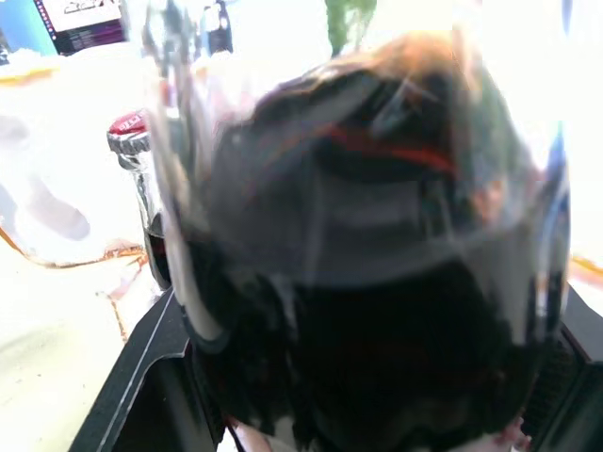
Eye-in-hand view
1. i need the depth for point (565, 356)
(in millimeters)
60 millimeters
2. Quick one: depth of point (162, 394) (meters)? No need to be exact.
0.06 meters
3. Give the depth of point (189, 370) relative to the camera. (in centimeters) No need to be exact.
6 centimeters
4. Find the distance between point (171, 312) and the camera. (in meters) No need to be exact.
0.07 meters
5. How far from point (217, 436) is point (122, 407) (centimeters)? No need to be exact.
2 centimeters
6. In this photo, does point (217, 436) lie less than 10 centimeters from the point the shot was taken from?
yes
